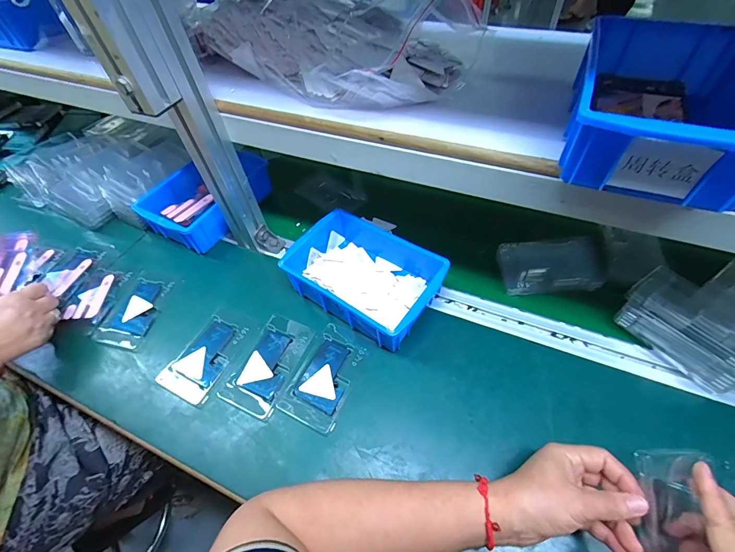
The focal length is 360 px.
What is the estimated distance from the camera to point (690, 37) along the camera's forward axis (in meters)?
0.327

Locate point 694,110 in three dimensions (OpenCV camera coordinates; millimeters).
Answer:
(324, -164, 355)

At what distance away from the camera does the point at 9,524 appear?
500 mm

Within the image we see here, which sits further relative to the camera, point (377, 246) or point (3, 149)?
point (3, 149)

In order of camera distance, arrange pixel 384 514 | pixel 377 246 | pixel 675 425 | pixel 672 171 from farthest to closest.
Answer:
pixel 377 246 → pixel 675 425 → pixel 384 514 → pixel 672 171

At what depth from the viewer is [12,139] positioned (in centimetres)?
77.8

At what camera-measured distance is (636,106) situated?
1.092 ft

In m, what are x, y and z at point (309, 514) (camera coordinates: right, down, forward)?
(-0.049, 0.204, 0.307)

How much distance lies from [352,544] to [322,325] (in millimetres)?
254

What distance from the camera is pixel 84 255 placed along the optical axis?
59.8 centimetres

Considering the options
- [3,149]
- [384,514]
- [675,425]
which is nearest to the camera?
[384,514]

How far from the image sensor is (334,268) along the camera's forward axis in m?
0.521

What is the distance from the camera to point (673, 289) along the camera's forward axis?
44.0 cm

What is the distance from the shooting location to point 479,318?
1.604 feet

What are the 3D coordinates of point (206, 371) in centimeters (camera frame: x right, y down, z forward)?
(-20.9, 12.4, 46.3)

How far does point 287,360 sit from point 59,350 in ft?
1.077

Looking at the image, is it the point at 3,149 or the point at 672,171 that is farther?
the point at 3,149

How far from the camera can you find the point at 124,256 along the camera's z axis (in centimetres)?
60.2

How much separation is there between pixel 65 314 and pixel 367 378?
45.4 cm

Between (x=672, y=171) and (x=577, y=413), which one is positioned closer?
(x=672, y=171)

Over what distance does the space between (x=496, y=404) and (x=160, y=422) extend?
0.397 metres

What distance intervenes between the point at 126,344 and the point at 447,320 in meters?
0.445

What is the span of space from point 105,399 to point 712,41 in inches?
29.41
